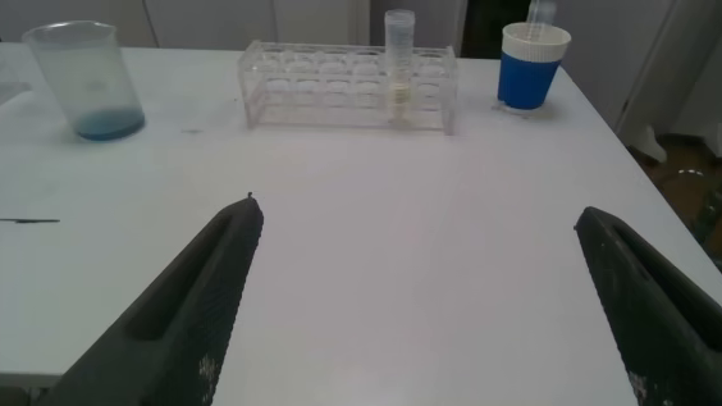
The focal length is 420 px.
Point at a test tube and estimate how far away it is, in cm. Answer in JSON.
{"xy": [401, 24], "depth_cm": 42.6}
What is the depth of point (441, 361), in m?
0.27
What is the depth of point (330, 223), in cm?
36.1
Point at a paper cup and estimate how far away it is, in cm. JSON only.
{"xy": [531, 58], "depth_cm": 47.2}
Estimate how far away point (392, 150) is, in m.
0.45
